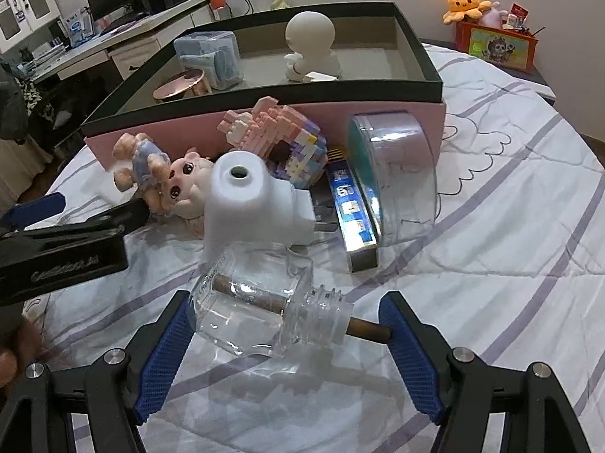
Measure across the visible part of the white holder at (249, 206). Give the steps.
Physical size ≈ 5.0 cm
Edge pixels: (205, 210), (307, 190)
Size in the image = sqrt((307 - 205)^2 + (210 - 190)^2) = 104 px
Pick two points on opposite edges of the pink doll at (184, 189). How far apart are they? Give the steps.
Physical size ≈ 4.4 cm
Edge pixels: (179, 158), (191, 229)
Size in the image = sqrt((191 - 179)^2 + (229 - 158)^2) = 72 px
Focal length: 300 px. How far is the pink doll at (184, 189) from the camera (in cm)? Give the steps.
Depth = focal length * physical size / size in the image = 300 * 4.4 / 72 = 18.3 cm
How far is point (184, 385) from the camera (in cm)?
12.1
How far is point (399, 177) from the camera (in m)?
0.127
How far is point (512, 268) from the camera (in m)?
0.122
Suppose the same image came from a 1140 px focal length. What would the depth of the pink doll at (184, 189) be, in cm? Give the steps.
Depth = focal length * physical size / size in the image = 1140 * 4.4 / 72 = 69.7 cm
